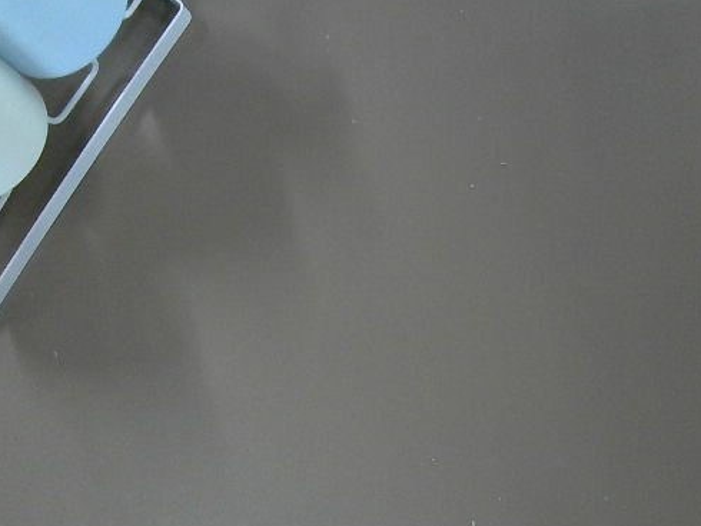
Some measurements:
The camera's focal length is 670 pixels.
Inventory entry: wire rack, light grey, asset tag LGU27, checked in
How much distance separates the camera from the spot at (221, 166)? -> 40.4cm
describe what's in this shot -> A mostly bare dark grey-brown surface with a few light specks, and in the top left corner part of a light grey rack holding a blue and a pale, whitish-green rounded item.
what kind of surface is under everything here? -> plain dark grey-brown surface
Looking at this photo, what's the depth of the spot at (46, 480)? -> 40.3cm
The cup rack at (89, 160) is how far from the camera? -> 41.0cm
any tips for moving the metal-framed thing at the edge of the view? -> Grip it by the outer frame and keep it level so the rounded items in it don't shift or fall.
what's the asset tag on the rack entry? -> The rack's asset tag is LGU27.
